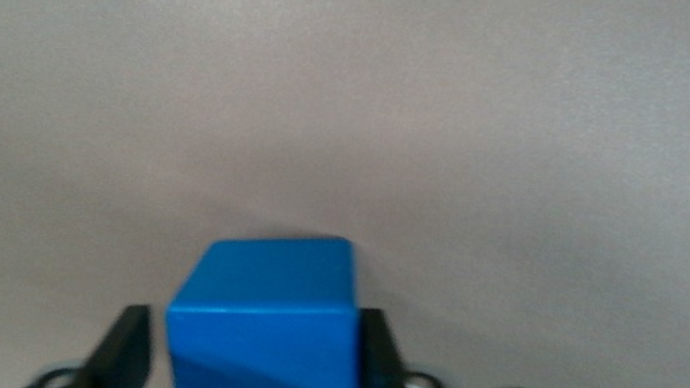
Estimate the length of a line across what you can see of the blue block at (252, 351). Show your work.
True size ~ 4.7 cm
Edge pixels: (171, 351), (356, 351)
Size in pixels = 356 - 171 = 185 px
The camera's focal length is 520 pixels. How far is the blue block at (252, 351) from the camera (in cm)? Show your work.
Depth = focal length * true size / size in pixels = 520 * 4.7 / 185 = 13.2 cm
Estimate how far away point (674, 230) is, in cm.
16.5
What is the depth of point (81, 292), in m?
0.187
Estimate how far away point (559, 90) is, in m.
0.161
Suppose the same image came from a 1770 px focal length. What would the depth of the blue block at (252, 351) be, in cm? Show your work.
Depth = focal length * true size / size in pixels = 1770 * 4.7 / 185 = 45.0 cm
